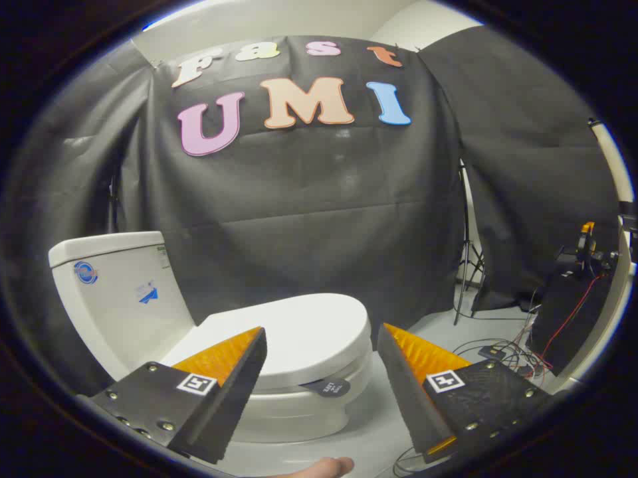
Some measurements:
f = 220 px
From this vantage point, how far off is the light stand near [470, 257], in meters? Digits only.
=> 1.04
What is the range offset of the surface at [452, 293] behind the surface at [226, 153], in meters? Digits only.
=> 0.26
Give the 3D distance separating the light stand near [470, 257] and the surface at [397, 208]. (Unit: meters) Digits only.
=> 0.67
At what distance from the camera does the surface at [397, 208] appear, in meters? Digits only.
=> 0.79
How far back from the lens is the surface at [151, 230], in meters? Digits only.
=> 0.73
